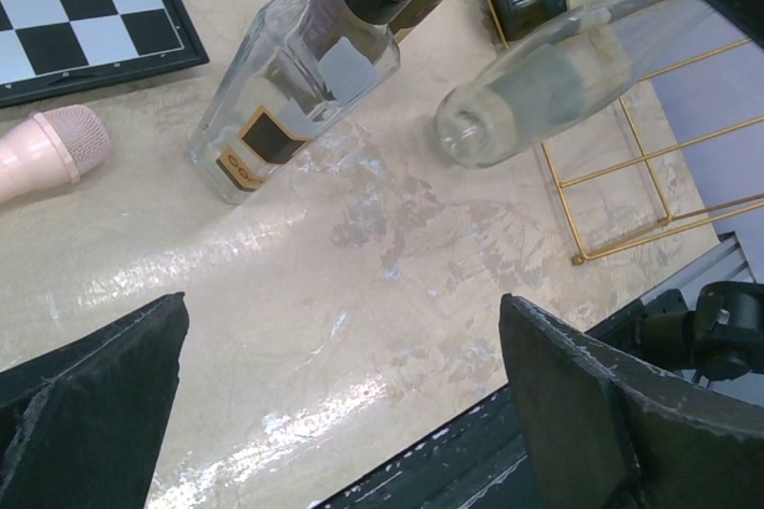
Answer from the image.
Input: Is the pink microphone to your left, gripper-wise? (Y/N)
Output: Y
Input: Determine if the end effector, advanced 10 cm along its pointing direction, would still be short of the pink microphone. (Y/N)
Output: Y
